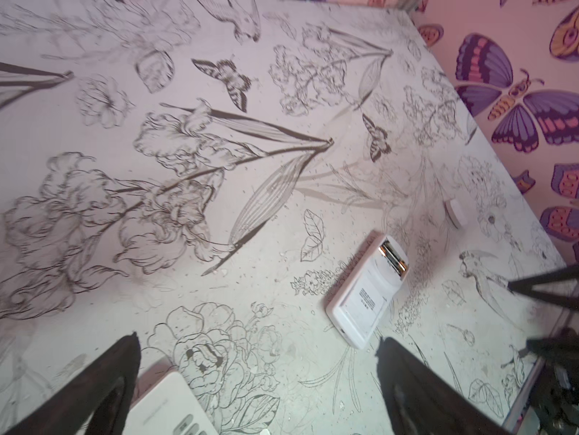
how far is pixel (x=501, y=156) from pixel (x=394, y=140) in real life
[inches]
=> Around 15.6 in
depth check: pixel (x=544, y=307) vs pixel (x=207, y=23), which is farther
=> Pixel (x=544, y=307)
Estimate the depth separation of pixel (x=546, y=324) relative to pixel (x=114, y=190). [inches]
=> Around 10.9 in
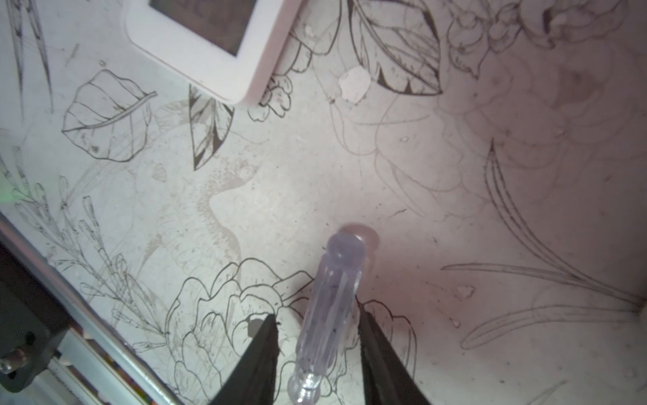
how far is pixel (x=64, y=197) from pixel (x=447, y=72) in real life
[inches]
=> Around 7.7 in
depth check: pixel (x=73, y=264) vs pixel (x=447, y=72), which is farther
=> Pixel (x=73, y=264)
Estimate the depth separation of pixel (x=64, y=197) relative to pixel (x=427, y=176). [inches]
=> Around 1.5 in
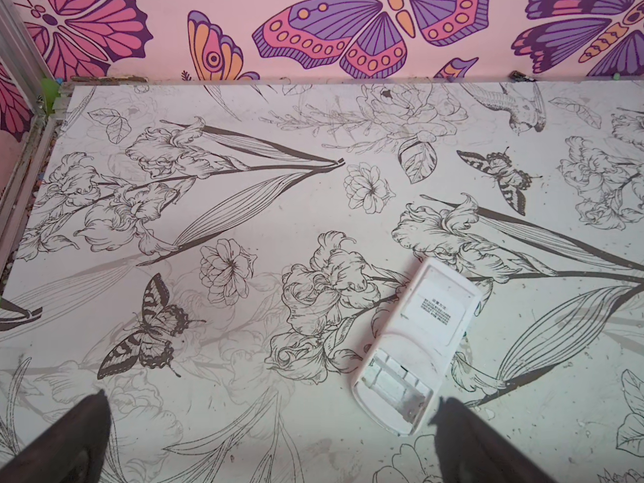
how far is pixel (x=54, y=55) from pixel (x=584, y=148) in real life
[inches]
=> Around 27.0 in
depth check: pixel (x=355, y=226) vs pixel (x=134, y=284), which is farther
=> Pixel (x=355, y=226)
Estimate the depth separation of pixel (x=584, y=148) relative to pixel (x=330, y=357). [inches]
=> Around 6.8 in
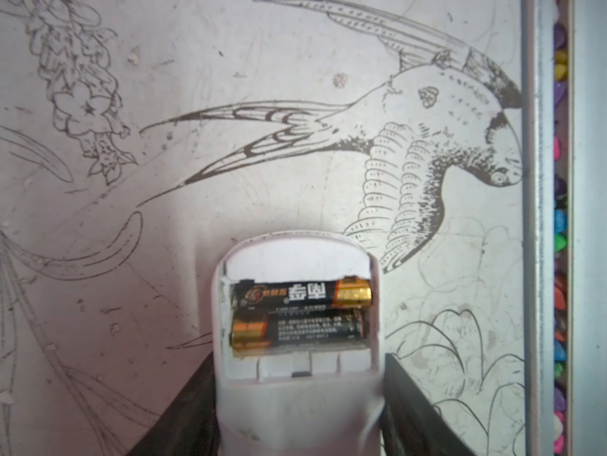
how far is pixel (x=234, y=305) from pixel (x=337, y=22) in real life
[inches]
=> Around 4.2 in
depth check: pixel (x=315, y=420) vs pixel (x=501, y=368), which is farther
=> Pixel (x=501, y=368)
